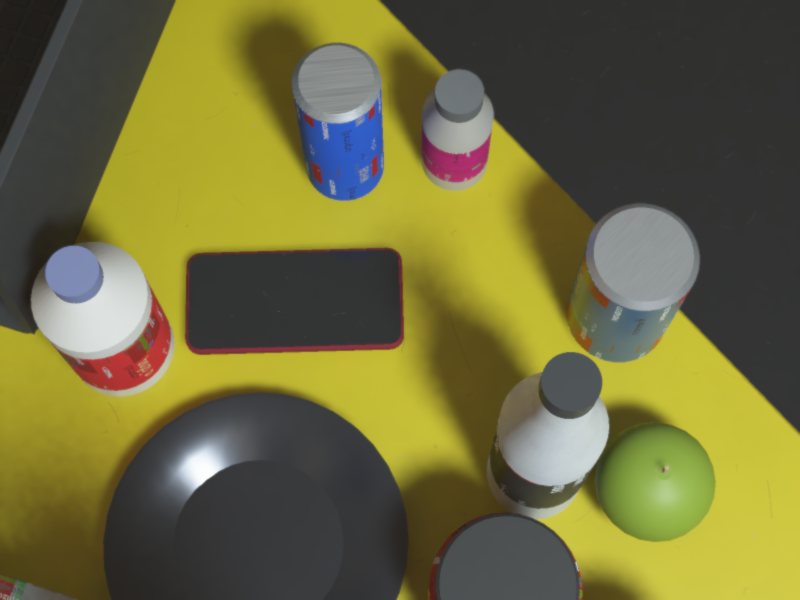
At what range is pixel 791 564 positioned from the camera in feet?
3.051

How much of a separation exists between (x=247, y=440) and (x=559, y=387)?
0.932ft

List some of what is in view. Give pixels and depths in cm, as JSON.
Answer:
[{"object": "bottle", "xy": [456, 131], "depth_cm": 92.7}]

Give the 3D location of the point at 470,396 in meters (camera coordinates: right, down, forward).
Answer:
(0.046, 0.062, 0.964)

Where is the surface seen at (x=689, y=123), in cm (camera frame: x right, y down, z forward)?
(37.3, -22.7, 192.1)

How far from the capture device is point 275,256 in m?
0.985

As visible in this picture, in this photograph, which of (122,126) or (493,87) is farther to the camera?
(493,87)

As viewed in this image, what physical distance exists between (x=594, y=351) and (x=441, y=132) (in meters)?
0.172

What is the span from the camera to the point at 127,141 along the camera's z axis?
3.344ft

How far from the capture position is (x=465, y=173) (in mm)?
980

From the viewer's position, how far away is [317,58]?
2.917ft

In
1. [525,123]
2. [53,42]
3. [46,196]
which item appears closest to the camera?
[53,42]

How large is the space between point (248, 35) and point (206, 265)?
17.4cm

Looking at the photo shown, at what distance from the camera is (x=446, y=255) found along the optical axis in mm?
993

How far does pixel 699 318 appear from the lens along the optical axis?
1842 millimetres

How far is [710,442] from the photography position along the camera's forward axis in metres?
0.954

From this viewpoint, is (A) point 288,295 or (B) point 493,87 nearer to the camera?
(A) point 288,295

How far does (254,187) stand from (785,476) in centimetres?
39.6
